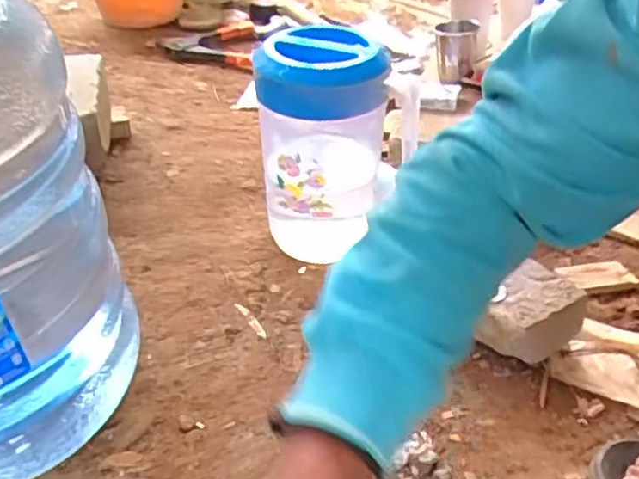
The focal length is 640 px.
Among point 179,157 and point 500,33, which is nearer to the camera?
point 179,157

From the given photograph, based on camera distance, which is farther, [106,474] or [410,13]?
[410,13]

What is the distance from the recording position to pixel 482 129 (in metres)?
0.338

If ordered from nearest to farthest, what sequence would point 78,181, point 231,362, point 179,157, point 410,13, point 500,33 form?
point 78,181 < point 231,362 < point 179,157 < point 500,33 < point 410,13

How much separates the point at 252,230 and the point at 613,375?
18.55 inches

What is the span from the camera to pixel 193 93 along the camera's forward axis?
1.189m

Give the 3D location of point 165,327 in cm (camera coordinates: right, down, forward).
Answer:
(-16.8, 9.6, 69.8)

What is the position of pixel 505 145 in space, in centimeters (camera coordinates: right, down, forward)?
(9.2, -4.6, 31.6)

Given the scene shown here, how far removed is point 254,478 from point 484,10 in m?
0.817

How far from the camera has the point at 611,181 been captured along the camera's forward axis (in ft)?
0.904

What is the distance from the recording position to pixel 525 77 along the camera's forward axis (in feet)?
1.045

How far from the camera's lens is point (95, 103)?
2.786 feet

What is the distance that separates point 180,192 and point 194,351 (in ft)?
1.050

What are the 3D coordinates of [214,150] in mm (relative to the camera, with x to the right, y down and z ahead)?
(-167, -143, 1020)

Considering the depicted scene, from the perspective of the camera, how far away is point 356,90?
26.45 inches

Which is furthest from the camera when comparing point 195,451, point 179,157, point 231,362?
point 179,157

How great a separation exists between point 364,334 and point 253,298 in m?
0.470

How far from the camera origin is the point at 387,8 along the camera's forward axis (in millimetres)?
1569

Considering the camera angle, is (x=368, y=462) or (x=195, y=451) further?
(x=195, y=451)

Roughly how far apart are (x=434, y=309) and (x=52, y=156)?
32.3 centimetres

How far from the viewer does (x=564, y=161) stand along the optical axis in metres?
0.285

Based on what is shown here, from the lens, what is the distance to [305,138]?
2.627ft

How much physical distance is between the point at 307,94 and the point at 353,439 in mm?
462
